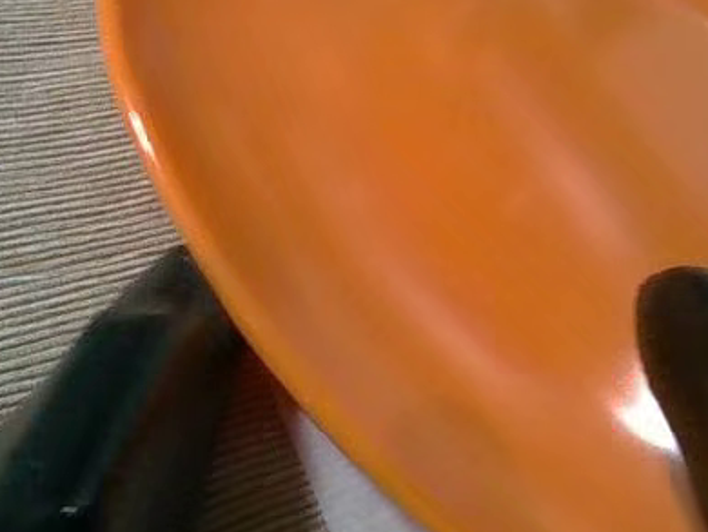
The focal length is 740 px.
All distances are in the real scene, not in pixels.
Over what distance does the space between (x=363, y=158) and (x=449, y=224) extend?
1.8 cm

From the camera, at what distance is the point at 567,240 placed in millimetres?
129

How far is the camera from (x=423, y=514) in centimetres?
8.4

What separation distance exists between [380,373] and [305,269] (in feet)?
0.058

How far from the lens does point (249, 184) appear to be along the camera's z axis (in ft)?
0.346

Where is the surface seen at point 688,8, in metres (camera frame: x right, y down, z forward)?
(0.094, -0.073, 0.201)

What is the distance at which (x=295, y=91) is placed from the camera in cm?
12.3

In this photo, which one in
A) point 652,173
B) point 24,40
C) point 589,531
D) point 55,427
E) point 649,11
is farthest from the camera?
point 649,11

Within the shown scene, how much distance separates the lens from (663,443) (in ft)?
0.348

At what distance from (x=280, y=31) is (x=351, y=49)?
0.014 metres

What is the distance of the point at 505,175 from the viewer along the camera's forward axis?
0.437 ft

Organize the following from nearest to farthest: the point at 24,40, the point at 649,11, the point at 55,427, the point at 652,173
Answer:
the point at 55,427
the point at 24,40
the point at 652,173
the point at 649,11

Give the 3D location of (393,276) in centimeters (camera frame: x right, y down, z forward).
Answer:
(0.6, 0.2, 11.0)

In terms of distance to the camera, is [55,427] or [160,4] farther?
[160,4]

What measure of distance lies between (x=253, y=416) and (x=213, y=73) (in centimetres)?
5.3

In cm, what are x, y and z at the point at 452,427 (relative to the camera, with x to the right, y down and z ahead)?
(1.3, 2.1, 9.7)

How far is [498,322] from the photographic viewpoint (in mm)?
112

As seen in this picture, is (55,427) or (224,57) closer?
(55,427)

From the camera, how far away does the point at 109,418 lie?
6.5cm

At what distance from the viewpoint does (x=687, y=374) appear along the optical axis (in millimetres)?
88

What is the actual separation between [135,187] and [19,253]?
0.019m

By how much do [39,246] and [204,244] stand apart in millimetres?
27

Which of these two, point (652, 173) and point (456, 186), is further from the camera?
point (652, 173)
